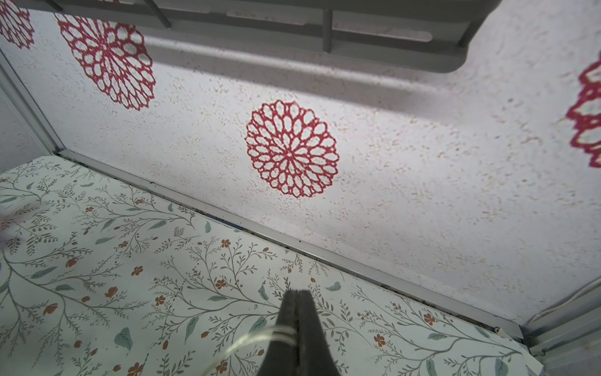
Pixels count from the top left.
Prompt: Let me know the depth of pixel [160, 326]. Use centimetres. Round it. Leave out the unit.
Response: 30

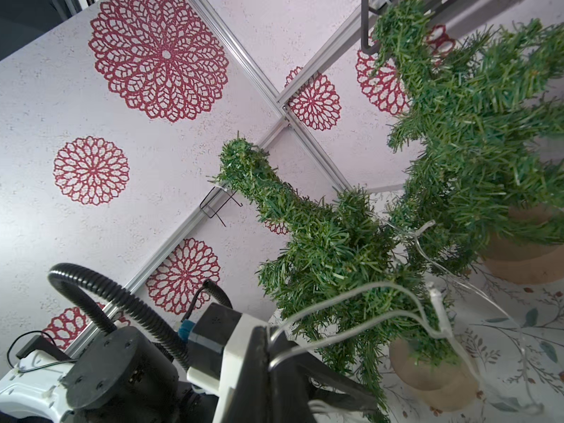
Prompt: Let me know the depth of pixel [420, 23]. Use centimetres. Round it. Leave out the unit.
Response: 24

